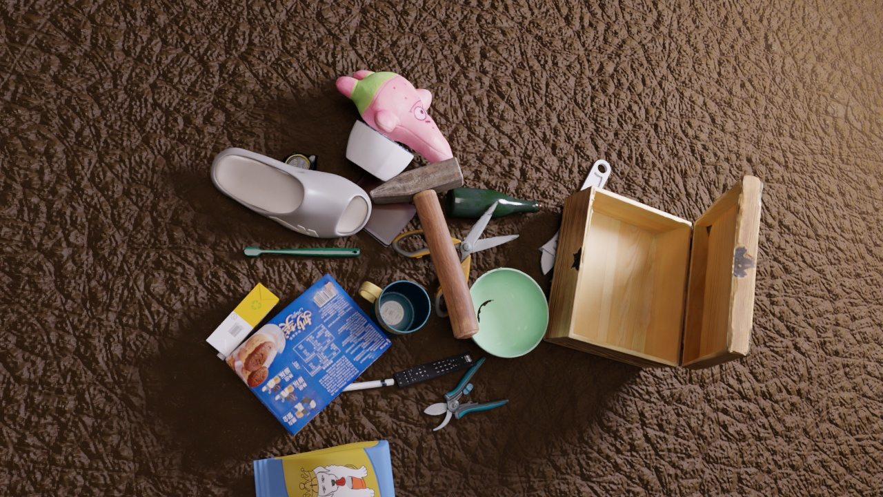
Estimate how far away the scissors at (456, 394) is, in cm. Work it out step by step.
Opposite edges: (484, 357), (433, 430)
True span across the line of sight ≈ 15.2 cm
Span in the image = sqrt((484 - 433)^2 + (430 - 357)^2) = 89 px
Focal length ≈ 630 px
Depth = focal length * true span / span in the image = 630 * 15.2 / 89 = 107.6 cm
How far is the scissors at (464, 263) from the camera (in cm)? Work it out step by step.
Opposite edges: (415, 258), (503, 199)
True span across the line of sight ≈ 18.3 cm
Span in the image = sqrt((503 - 415)^2 + (258 - 199)^2) = 106 px
Depth = focal length * true span / span in the image = 630 * 18.3 / 106 = 108.8 cm
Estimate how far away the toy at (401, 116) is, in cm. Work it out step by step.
Opposite edges: (335, 85), (453, 155)
True span across the line of sight ≈ 23.7 cm
Span in the image = sqrt((453 - 335)^2 + (155 - 85)^2) = 137 px
Depth = focal length * true span / span in the image = 630 * 23.7 / 137 = 109.0 cm
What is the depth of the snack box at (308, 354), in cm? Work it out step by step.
Opposite edges: (258, 398), (359, 307)
True span across the line of sight ≈ 21.4 cm
Span in the image = sqrt((359 - 258)^2 + (398 - 307)^2) = 136 px
Depth = focal length * true span / span in the image = 630 * 21.4 / 136 = 99.1 cm
